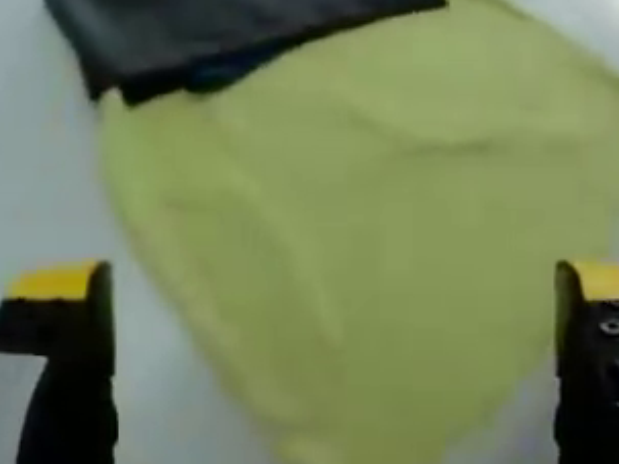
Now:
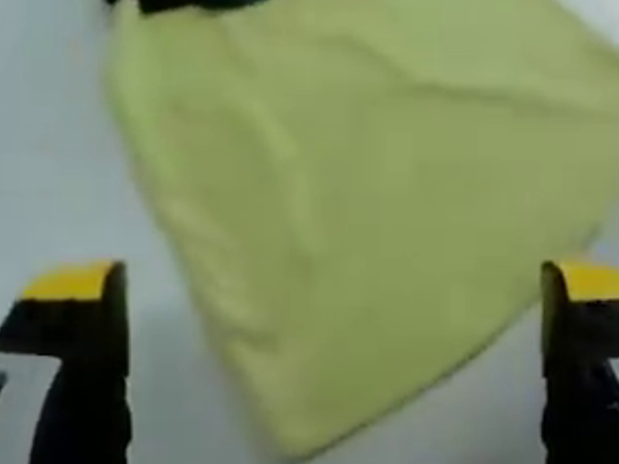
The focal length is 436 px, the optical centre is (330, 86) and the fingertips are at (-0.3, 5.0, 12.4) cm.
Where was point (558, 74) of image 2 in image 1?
[552, 104]
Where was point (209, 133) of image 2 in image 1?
[213, 230]
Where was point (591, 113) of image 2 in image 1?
[587, 139]
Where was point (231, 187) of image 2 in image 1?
[246, 284]
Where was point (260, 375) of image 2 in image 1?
[300, 450]
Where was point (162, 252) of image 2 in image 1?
[186, 351]
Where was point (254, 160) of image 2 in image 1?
[264, 254]
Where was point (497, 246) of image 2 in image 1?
[510, 300]
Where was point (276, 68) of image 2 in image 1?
[272, 148]
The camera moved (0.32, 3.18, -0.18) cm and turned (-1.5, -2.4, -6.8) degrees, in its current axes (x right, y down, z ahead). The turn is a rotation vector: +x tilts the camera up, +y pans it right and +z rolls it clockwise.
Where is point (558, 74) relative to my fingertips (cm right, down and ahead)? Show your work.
Match in image 1: (552, 104)
Lens distortion: too large to triangulate
Depth by eye ~ 26.3 cm
Right of the camera ~ 15.2 cm
Down from the camera ~ -0.8 cm
Offset = (right, down, depth) - fingertips = (15.2, -0.8, 26.3) - (-0.3, 5.0, 12.4) = (15.5, -5.8, 13.9) cm
Between the fingers? no
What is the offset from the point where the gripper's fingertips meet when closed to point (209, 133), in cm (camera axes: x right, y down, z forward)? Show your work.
Match in image 1: (213, 230)
Lens distortion: too large to triangulate
Depth by eye ~ 17.8 cm
Right of the camera ~ -5.1 cm
Down from the camera ~ 2.0 cm
Offset = (right, down, depth) - fingertips = (-5.1, 2.0, 17.8) - (-0.3, 5.0, 12.4) = (-4.8, -3.0, 5.4) cm
Between the fingers? no
